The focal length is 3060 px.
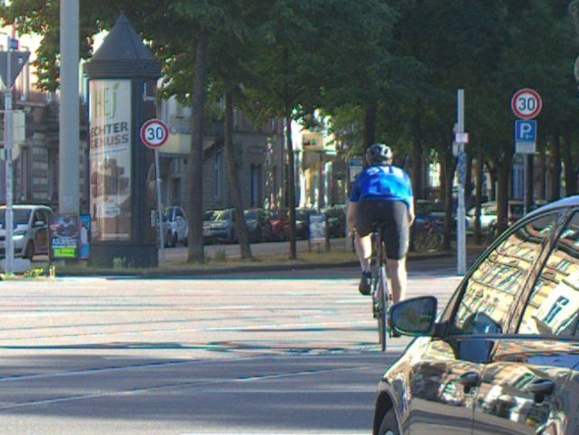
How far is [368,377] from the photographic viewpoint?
21.6 m

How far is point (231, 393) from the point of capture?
2019 cm

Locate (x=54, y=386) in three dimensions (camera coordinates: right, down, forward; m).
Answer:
(-1.58, 1.13, 20.54)

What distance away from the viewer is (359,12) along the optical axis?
230ft

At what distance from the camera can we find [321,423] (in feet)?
59.4

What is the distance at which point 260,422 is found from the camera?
59.1ft

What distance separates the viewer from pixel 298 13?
6867 cm

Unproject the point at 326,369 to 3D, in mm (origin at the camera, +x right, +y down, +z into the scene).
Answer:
(267, 1108, 22591)

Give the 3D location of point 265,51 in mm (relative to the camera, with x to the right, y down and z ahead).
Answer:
(-580, -4029, 74750)

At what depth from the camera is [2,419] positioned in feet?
58.8

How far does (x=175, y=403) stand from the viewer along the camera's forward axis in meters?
19.0

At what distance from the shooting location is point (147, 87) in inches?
2559
